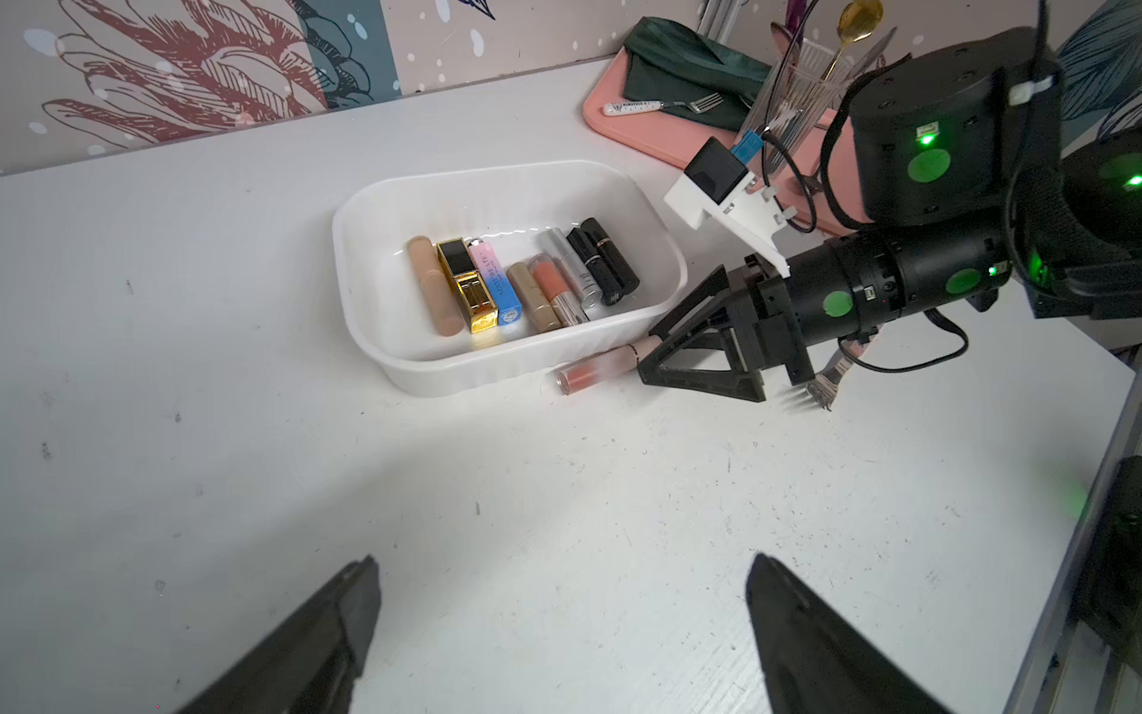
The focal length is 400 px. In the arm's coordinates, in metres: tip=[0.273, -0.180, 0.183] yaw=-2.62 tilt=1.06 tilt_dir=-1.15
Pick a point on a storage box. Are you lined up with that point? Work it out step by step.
Storage box: pixel (494, 364)
Going straight down, the gripper lands at: (514, 610)
Error right in the picture ≈ -0.025 m
Error up in the picture ≈ 0.132 m
Picture right, in the arm's axes = (cos(yaw), sin(yaw)) = (cos(-2.62), sin(-2.62)) = (-0.867, -0.498)
Picture up, in the arm's axes = (-sin(yaw), cos(yaw)) = (0.498, -0.867)
Move = error right * picture right + error up * picture up = -0.025 * (-0.867, -0.498) + 0.132 * (0.498, -0.867) = (0.087, -0.102) m
New position = tip + move = (0.273, -0.180) + (0.087, -0.102) = (0.360, -0.282) m
Distance to move = sqrt(0.087^2 + (-0.102)^2) = 0.134 m
Lined up (within 0.02 m)? 0.134 >= 0.02, so no
